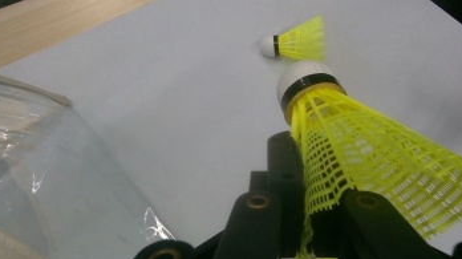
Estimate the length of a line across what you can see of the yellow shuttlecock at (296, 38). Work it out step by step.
Real span ≈ 7.3 cm
Endpoints: (264, 38), (323, 38)
Apparent span = 323 − 264 = 59 px
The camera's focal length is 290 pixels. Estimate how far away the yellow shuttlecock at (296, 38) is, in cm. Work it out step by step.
Depth = focal length × real span ÷ apparent span = 290 × 7.3 ÷ 59 = 35.9 cm
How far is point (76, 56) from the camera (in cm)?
32.5
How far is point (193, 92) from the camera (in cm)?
33.7
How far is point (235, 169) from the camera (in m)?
0.310
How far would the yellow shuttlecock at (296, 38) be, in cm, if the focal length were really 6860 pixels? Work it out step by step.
Depth = focal length × real span ÷ apparent span = 6860 × 7.3 ÷ 59 = 848.8 cm
